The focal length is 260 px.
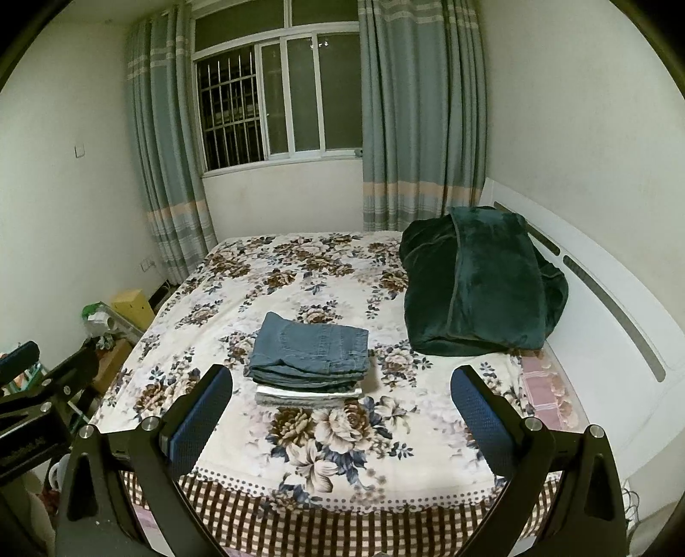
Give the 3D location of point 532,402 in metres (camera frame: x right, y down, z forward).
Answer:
(0.672, 0.391, 0.680)

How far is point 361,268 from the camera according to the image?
1.398 meters

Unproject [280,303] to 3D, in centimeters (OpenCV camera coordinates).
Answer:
(-27.7, 5.9, 118.8)

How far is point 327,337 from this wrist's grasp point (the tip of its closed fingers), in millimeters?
640

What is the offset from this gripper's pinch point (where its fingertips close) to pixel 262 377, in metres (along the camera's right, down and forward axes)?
(-0.211, 0.194, 0.532)

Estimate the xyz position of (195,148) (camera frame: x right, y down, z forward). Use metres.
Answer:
(-1.177, -1.155, 1.670)

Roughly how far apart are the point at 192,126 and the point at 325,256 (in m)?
1.575

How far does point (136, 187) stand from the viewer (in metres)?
1.701

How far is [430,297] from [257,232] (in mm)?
1634

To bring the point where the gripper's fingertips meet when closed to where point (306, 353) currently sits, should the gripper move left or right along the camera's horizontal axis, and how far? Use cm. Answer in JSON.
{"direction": "left", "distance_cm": 9.4}

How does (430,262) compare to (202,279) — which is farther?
(202,279)

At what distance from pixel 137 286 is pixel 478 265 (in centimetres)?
253.7

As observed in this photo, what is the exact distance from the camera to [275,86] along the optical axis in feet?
5.030

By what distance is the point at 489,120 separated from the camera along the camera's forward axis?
1.355m

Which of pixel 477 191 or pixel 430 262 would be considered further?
pixel 477 191

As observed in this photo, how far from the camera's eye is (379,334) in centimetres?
101.9

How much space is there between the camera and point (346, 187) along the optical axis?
1.838 metres

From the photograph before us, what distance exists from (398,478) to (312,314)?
2.428ft

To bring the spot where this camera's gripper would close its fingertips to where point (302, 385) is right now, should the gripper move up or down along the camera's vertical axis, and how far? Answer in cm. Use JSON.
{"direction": "down", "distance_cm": 21.7}

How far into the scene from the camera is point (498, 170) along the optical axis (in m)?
1.383

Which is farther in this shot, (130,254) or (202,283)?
(130,254)

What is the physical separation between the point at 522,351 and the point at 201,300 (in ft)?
5.007

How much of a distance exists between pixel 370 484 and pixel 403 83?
6.770ft

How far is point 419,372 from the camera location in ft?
2.810

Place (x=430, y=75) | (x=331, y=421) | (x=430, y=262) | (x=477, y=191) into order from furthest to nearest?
(x=477, y=191) → (x=430, y=75) → (x=430, y=262) → (x=331, y=421)

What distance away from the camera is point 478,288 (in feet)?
2.781

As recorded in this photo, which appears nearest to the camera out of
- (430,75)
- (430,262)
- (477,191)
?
(430,262)
